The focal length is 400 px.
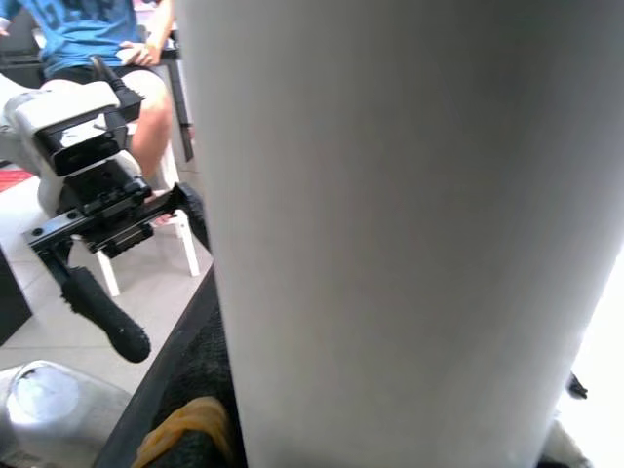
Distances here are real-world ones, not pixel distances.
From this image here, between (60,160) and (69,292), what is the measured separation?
0.242ft

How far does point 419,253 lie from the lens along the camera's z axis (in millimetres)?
44

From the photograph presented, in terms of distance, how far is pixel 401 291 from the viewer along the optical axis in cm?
4.7

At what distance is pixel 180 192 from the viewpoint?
0.222 meters

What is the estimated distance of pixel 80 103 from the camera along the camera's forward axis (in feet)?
0.734

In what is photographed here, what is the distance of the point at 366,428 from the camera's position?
0.188 ft

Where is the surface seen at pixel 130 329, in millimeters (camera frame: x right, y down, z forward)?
(-97, 52, 209)

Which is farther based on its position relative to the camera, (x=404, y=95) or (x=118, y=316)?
(x=118, y=316)

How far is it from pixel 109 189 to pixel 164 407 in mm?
200

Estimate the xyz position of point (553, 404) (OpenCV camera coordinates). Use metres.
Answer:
(0.038, 0.028, 0.062)

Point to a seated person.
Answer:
[97, 40]

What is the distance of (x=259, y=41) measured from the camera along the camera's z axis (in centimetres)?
4.1

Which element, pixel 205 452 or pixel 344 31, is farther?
pixel 205 452

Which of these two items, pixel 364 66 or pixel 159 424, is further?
pixel 159 424

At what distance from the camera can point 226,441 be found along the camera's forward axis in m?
0.063

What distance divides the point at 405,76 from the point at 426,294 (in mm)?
25

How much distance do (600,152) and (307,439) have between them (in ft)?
0.179

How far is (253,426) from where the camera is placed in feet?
0.207
